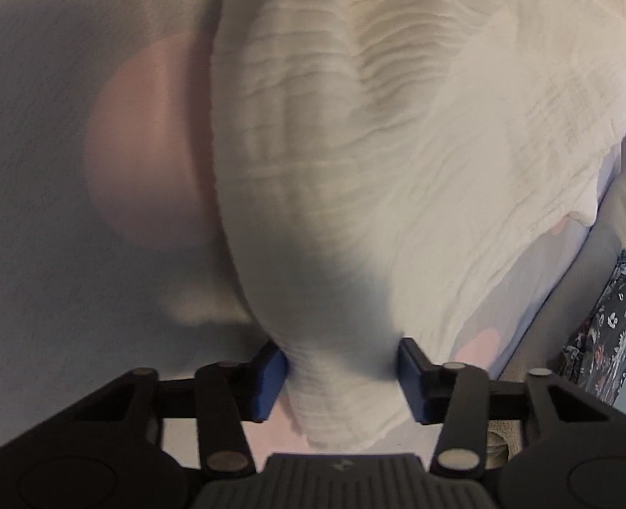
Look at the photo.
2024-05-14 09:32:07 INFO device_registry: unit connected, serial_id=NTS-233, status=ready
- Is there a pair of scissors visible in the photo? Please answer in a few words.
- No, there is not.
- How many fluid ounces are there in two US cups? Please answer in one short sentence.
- There are 16 US fluid ounces in two US cups.
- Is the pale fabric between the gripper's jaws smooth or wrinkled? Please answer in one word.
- Wrinkled
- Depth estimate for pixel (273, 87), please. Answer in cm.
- Approximately 10.4 centimetres.
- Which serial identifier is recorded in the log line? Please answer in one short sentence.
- The recorded serial identifier is NTS-233.
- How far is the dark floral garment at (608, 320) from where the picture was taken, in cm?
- The camera is 30.1 centimetres from the dark floral garment at (608, 320).
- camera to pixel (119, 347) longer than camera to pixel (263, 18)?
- yes
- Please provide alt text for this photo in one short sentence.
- A black gripper is positioned around a piece of cream crinkled fabric above a grey surface with pink spots.
